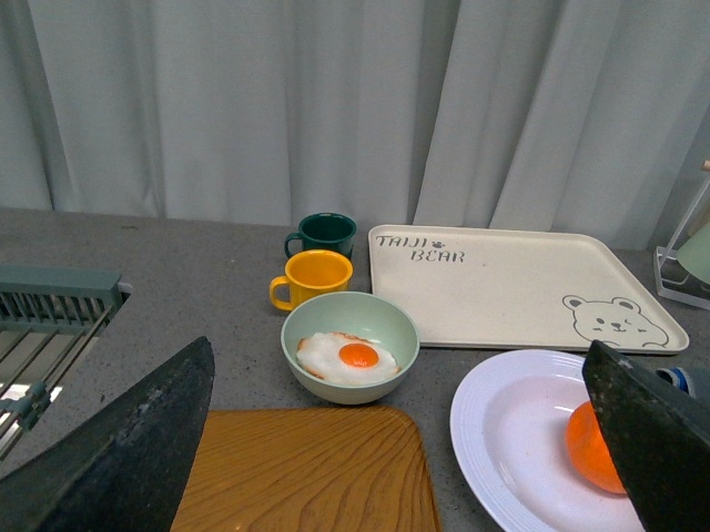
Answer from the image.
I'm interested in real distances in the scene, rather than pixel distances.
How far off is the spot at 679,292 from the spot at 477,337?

about 33.2 cm

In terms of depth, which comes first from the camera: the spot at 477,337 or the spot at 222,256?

the spot at 477,337

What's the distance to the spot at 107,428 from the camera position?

about 6.9 cm

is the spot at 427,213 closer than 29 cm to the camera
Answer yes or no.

no

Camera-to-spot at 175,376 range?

about 8.2 cm

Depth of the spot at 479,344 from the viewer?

about 50.3 cm

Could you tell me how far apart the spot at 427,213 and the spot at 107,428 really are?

about 66.1 cm

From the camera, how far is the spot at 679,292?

about 62.1 cm

